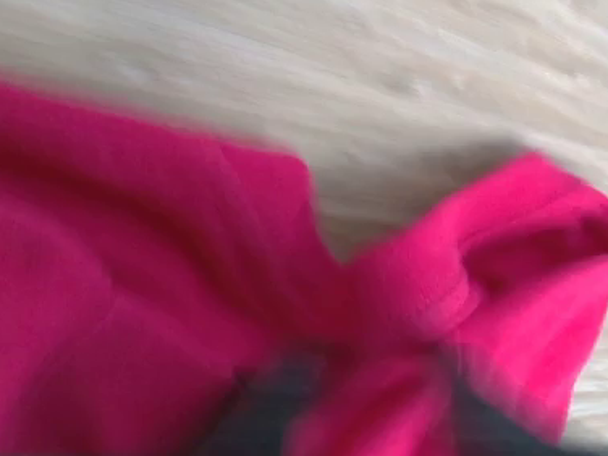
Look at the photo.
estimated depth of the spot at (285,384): 112mm
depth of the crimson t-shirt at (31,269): 122mm
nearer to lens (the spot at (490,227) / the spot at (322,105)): the spot at (322,105)
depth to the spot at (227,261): 140mm
